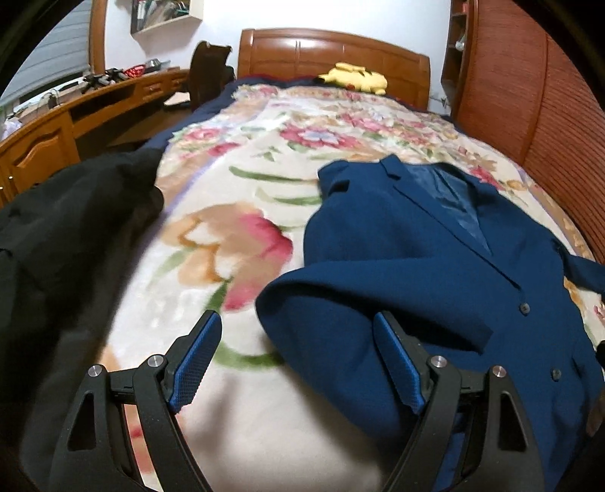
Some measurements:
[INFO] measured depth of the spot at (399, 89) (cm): 118.9
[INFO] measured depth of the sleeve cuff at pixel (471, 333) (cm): 10.0
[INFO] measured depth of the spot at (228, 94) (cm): 89.9
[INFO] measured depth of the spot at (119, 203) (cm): 15.2
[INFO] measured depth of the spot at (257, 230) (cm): 23.7
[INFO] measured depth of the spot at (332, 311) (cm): 11.5
